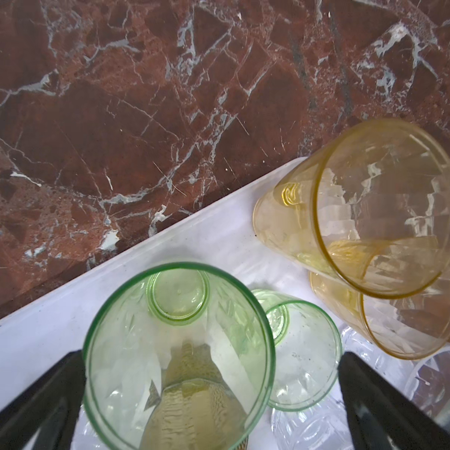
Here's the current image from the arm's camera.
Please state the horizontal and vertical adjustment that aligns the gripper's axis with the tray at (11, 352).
Left by 178 mm; down by 108 mm
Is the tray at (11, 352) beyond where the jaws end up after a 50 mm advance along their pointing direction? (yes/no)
Yes
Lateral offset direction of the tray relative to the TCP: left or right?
Left
